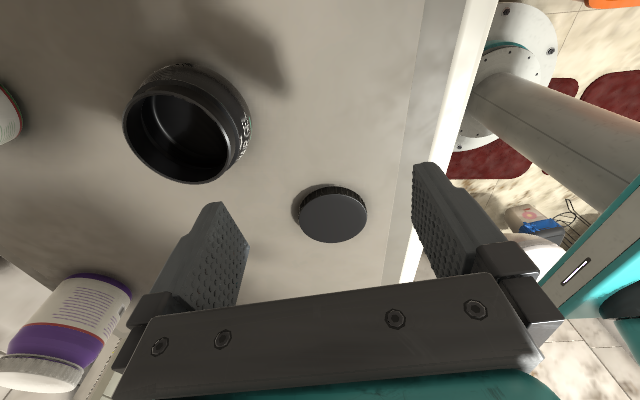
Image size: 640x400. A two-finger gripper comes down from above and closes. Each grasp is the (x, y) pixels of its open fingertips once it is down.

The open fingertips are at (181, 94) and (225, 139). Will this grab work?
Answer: No

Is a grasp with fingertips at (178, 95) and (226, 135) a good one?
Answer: No

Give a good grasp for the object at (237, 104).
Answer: [[149, 69], [247, 154]]

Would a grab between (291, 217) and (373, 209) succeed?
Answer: Yes

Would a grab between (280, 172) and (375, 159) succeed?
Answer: No

